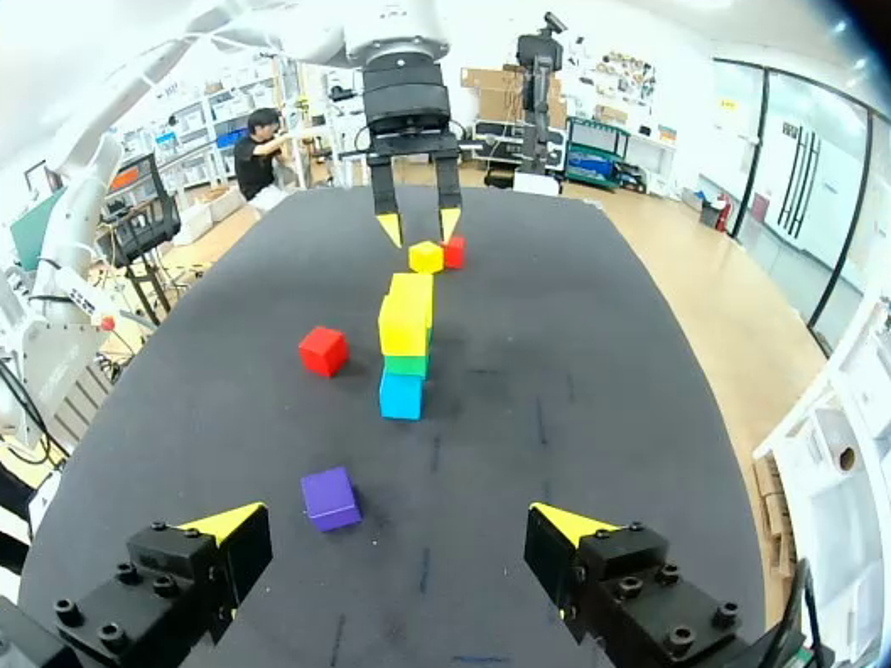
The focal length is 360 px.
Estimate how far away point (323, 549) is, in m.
0.214
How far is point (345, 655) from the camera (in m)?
0.167
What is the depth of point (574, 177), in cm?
302.7
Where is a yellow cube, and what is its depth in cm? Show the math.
Pixel: (402, 321)
Edge pixels: (402, 297), (402, 355)
Size in the image = 355 - 297 = 58 px
Physical size ~ 3.9 cm
Distance = focal length * physical size / size in the image = 360 * 3.9 / 58 = 24.2 cm
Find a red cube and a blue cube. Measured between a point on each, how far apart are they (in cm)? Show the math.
Red cube: at (323, 350), depth ~ 29.8 cm
Blue cube: at (402, 388), depth ~ 26.8 cm
Difference across the image ~ 7.6 cm
Depth difference = 29.8 - 26.8 = 3.0 cm
Distance = sqrt(difference across the image**2 + depth difference**2) = sqrt(7.6**2 + 3.0**2) = 8.2 cm
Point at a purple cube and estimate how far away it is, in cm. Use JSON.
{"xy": [326, 490], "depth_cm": 21.2}
